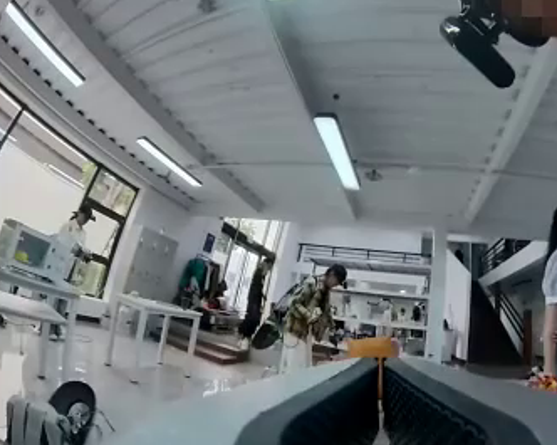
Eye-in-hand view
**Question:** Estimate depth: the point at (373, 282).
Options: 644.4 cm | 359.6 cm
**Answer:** 359.6 cm

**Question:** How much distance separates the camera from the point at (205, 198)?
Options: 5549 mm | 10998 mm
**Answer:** 5549 mm

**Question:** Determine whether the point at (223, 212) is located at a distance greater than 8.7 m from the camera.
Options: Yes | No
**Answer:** No

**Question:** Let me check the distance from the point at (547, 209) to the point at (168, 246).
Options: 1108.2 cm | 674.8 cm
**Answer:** 674.8 cm

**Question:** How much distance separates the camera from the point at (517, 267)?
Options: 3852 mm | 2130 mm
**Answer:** 3852 mm

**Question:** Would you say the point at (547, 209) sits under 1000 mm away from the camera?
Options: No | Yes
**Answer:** No

